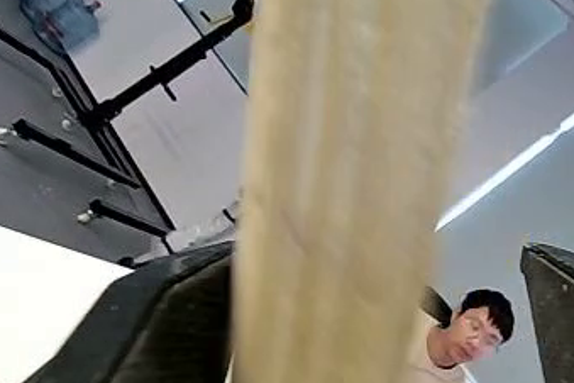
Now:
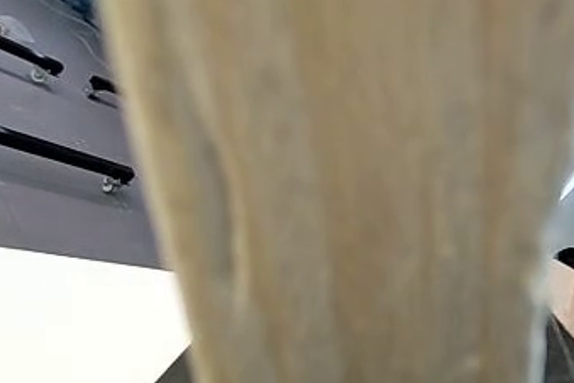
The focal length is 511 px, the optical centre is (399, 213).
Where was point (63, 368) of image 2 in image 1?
out of view
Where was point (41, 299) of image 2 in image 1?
out of view
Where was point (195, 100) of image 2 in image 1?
moved
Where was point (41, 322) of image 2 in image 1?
out of view
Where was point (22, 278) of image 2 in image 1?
out of view
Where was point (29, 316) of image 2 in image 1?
out of view
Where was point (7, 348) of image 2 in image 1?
out of view
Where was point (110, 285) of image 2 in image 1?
out of view
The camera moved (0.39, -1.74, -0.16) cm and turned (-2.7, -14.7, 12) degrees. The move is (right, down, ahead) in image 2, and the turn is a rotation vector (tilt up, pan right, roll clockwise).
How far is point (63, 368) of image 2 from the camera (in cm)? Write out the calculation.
In image 1: out of view, so can't triangulate
Depth by eye ≈ 40.3 cm
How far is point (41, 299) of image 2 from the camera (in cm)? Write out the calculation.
In image 1: out of view, so can't triangulate
Depth by eye ≈ 44.3 cm
